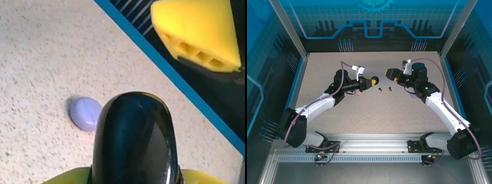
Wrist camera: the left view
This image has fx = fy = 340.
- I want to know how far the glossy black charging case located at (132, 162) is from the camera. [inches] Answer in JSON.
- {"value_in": 2.9}
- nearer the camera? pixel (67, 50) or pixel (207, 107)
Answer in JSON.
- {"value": "pixel (67, 50)"}
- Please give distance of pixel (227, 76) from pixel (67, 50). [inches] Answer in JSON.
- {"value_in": 14.2}
